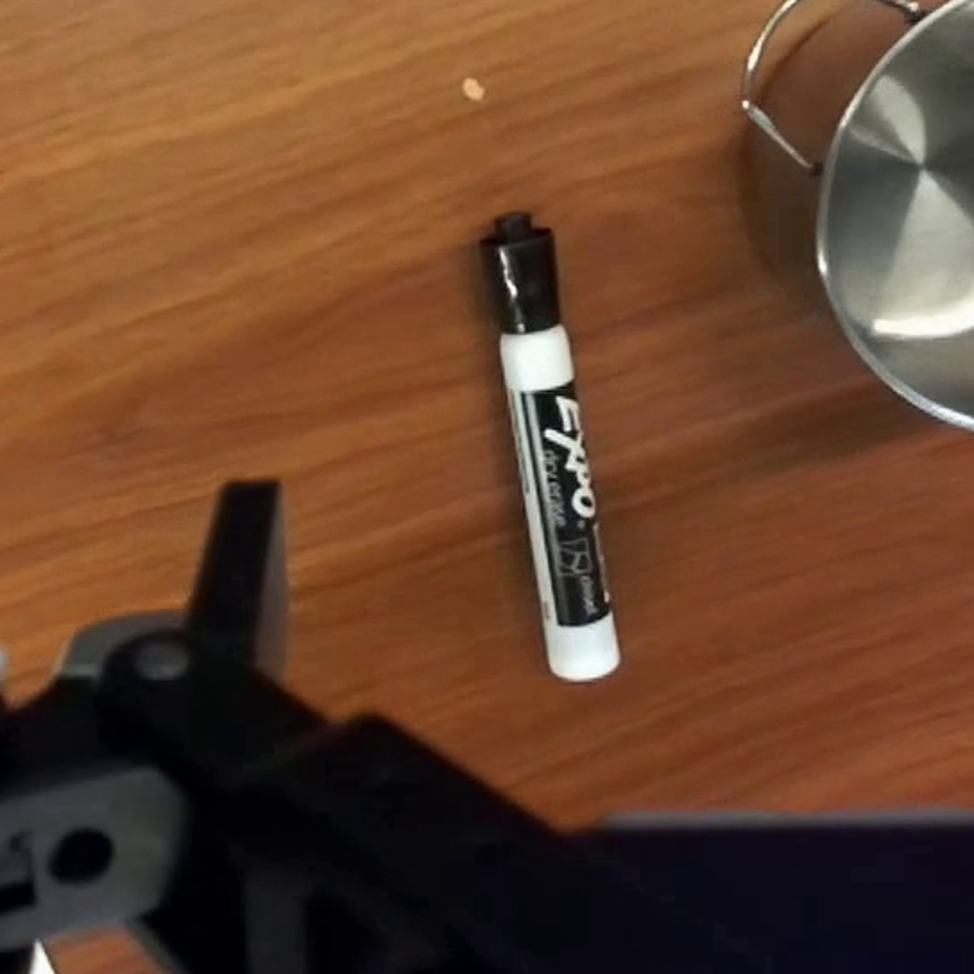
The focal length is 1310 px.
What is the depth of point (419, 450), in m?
0.34
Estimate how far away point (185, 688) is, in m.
0.11
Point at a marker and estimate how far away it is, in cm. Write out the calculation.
Position in the image: (516, 246)
Opposite edges: (513, 213), (588, 680)
Apparent span = √((588 − 513)² + (680 − 213)²) = 473 px
Real span ≈ 11.9 cm
Distance from the camera = focal length × real span / apparent span = 1310 × 11.9 / 473 = 33.0 cm
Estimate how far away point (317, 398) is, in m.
0.33
